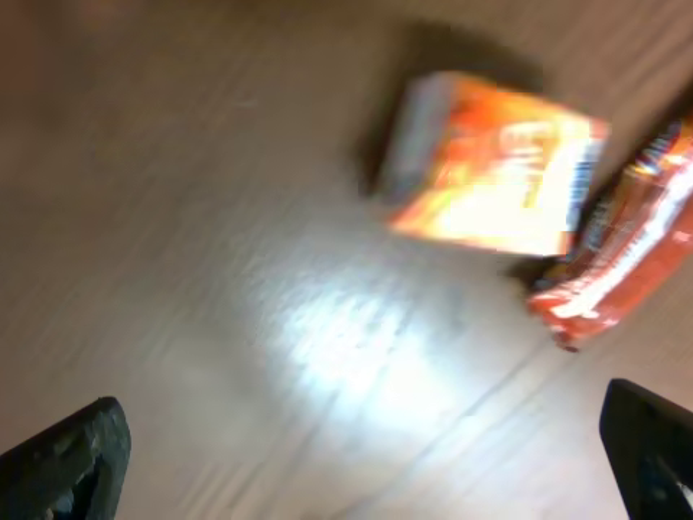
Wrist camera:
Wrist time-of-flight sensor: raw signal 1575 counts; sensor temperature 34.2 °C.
(1) Estimate depth: the table at (328, 332).
Solution: Roughly 199 mm.
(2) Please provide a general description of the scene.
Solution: The photo shows a brown surface that resembles wood, with a bright patch of reflected light near the centre. A small orange and yellow box and a shiny reddish-brown wrapped item lie towards the right side. Two dark gripper fingers are visible at the lower left and lower right edges.
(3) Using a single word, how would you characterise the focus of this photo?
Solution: Blurry
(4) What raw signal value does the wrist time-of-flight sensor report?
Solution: The wrist time-of-flight sensor reports a raw signal of 1575 counts.
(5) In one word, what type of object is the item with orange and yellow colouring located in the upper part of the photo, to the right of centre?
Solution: Box
(6) need distance the table at (328, 332) to the spot at pixel (35, 33)
Solution: Roughly 141 mm.
